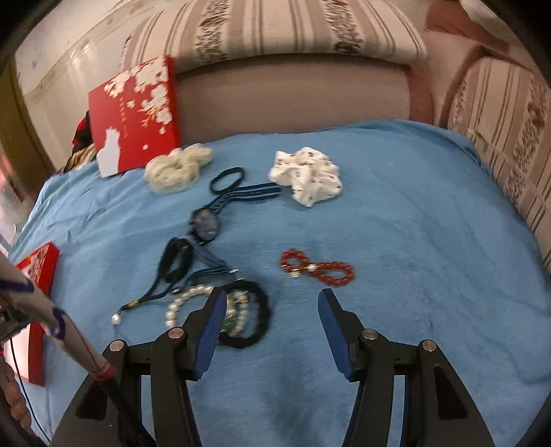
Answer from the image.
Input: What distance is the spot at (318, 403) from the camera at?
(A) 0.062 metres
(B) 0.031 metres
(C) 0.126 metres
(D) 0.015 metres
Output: (C)
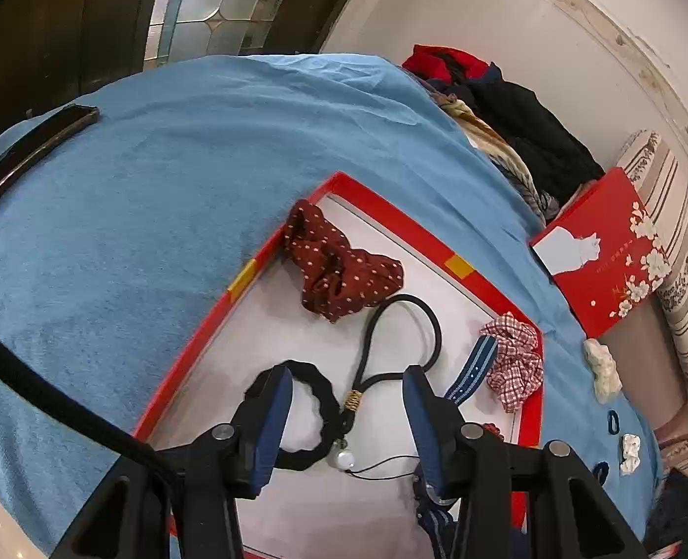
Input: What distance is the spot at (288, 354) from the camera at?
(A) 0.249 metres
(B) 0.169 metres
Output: (B)
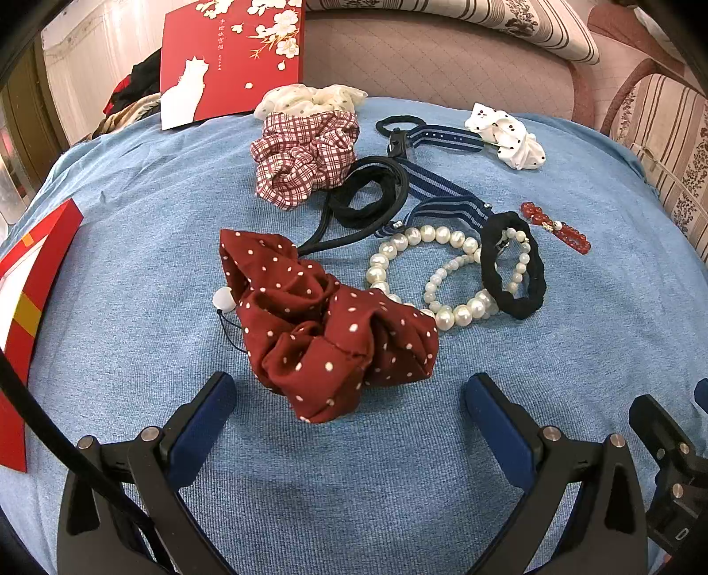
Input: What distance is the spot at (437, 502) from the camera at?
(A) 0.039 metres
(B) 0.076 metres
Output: (B)
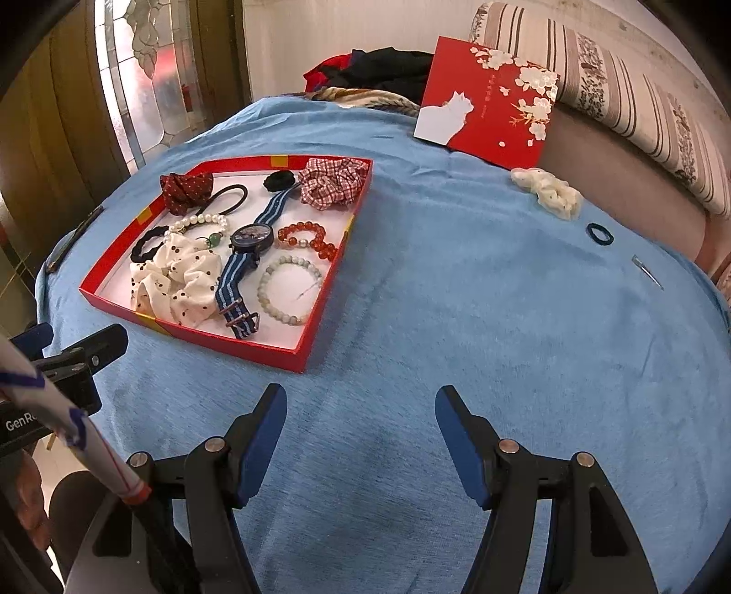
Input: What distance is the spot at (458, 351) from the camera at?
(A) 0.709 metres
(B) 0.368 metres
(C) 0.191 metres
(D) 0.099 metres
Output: (C)
